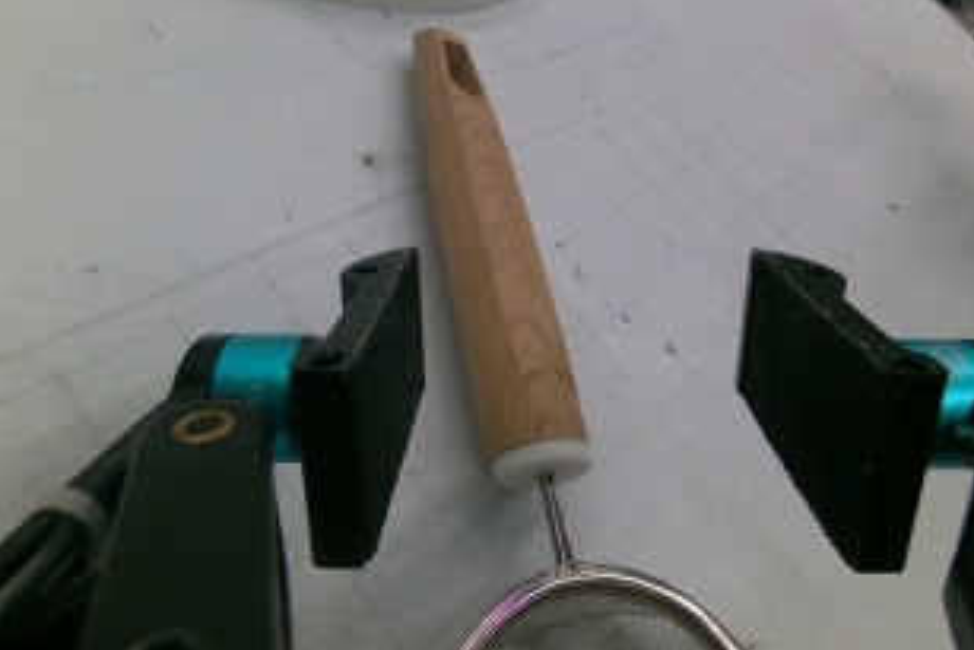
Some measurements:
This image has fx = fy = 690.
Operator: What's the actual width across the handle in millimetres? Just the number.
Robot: 20
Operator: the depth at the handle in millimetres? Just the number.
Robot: 149
